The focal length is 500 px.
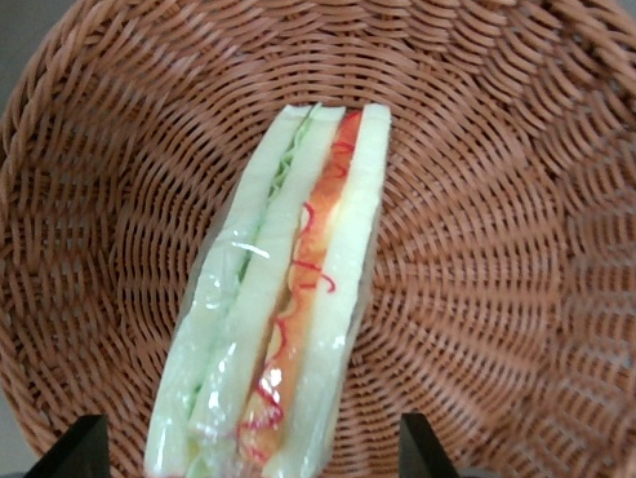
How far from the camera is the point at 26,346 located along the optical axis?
221 millimetres

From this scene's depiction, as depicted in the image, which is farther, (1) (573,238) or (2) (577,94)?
(1) (573,238)

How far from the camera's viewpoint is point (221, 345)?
0.144 m

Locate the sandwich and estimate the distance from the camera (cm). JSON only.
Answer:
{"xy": [278, 308], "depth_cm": 15.2}

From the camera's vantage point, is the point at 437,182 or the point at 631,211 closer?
the point at 631,211

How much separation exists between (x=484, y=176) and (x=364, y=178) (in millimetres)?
66

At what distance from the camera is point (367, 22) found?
21.7cm

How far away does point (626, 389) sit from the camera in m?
0.192

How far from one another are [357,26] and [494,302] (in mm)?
135

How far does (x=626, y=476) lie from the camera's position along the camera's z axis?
0.181 metres

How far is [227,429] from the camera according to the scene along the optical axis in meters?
0.133

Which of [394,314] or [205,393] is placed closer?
[205,393]

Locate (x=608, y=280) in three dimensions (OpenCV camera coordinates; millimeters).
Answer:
(119, 17, 203)

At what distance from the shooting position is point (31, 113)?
20.4 cm

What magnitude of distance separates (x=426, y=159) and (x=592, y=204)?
0.070 m

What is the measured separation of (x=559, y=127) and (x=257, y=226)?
0.422 ft

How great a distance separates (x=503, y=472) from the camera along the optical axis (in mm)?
220

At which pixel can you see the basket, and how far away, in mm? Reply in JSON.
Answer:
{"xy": [521, 203], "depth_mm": 219}

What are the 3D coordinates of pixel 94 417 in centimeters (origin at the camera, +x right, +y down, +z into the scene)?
(-6.4, 5.1, 14.0)
